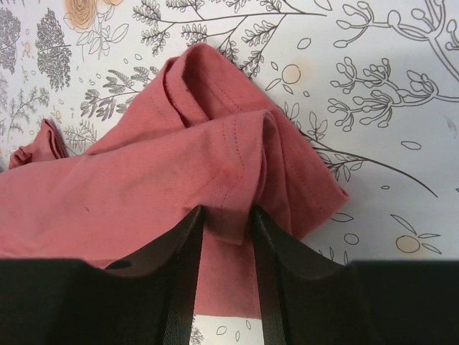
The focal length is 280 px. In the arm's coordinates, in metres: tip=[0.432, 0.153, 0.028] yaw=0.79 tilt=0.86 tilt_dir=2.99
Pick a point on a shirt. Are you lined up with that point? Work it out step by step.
Shirt: at (228, 215)
Where the gripper would land, going straight down: (227, 212)
Gap right in the picture ≈ 0.005 m
Gap up in the picture ≈ 0.001 m
Picture right, in the arm's axes = (cos(yaw), sin(yaw)) = (cos(0.79), sin(0.79)) = (0.704, 0.710)
Picture up, in the arm's axes = (-sin(yaw), cos(yaw)) = (-0.710, 0.704)
Move = gap right × picture right + gap up × picture up = 0.005 × (0.704, 0.710) + 0.001 × (-0.710, 0.704) = (0.003, 0.004) m
Target = tip + move = (0.432, 0.153) + (0.003, 0.004) = (0.435, 0.157) m
Length of the move = √(0.003² + 0.004²) = 0.005 m
Lined up (within 0.02 m)? 0.005 < 0.02, so yes
